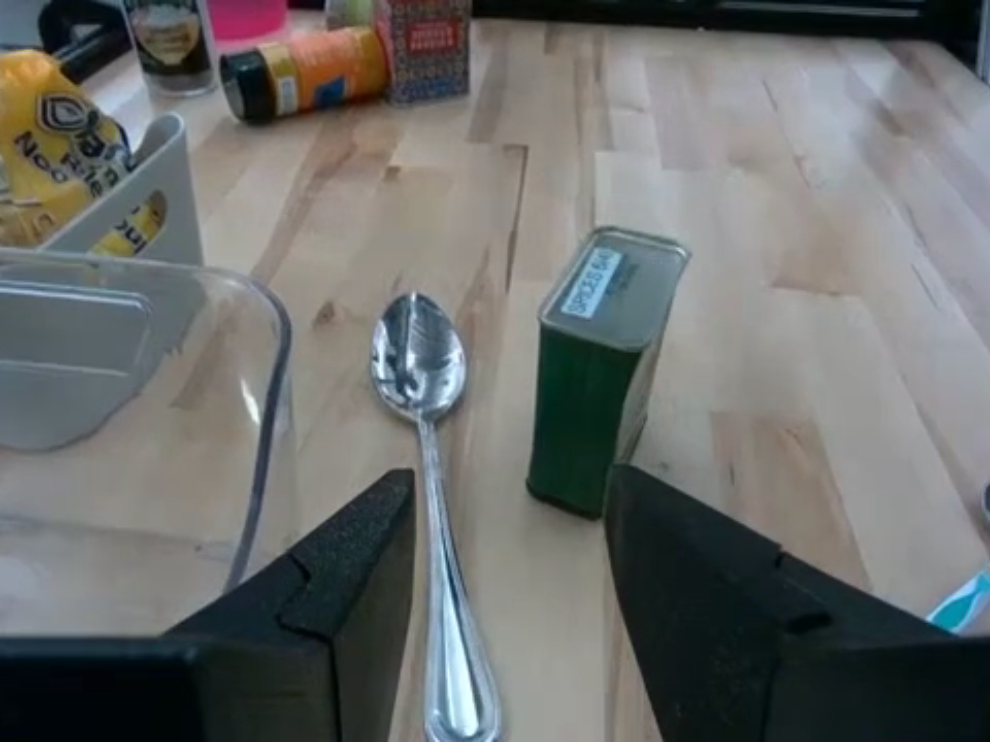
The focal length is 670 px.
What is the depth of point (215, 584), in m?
0.215
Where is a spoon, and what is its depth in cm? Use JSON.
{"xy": [419, 367], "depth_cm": 26.9}
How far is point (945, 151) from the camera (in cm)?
44.7
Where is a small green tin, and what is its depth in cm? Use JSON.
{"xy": [603, 316], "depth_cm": 19.1}
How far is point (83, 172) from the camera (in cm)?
25.3
